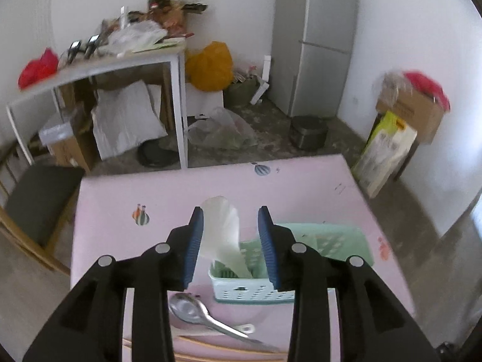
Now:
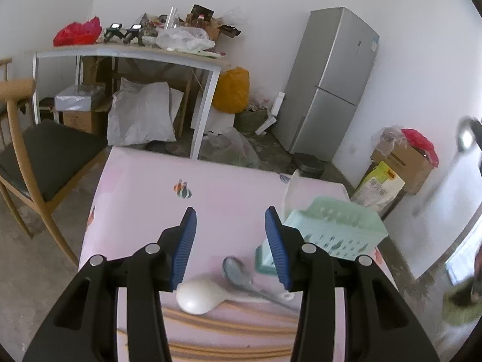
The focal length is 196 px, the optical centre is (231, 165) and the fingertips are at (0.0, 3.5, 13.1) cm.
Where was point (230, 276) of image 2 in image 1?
[178, 312]
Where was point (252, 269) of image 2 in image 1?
[210, 299]
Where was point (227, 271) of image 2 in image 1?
[174, 308]
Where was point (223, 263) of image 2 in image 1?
[170, 300]
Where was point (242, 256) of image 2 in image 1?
[201, 285]
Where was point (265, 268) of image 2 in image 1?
[222, 299]
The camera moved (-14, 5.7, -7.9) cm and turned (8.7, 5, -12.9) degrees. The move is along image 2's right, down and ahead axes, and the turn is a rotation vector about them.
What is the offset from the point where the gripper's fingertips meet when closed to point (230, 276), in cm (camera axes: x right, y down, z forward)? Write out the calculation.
In image 1: (178, 312)
Lens distortion: too large to triangulate
Depth by eye ≈ 25.6 cm
Right of the camera ≈ -0.2 cm
Down from the camera ≈ 16.4 cm
Offset = (right, down, depth) - fingertips = (-0.2, 16.4, 25.6) - (0.0, 3.5, 13.1) = (-0.2, 12.9, 12.5) cm
Is that point where the fingertips would close? no
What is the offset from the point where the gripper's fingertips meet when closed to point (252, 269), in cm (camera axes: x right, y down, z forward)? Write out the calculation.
In image 1: (210, 299)
Lens distortion: too large to triangulate
Depth by eye ≈ 29.6 cm
Right of the camera ≈ 3.5 cm
Down from the camera ≈ 17.7 cm
Offset = (right, down, depth) - fingertips = (3.5, 17.7, 29.6) - (0.0, 3.5, 13.1) = (3.5, 14.2, 16.5) cm
Is that point where the fingertips would close? no
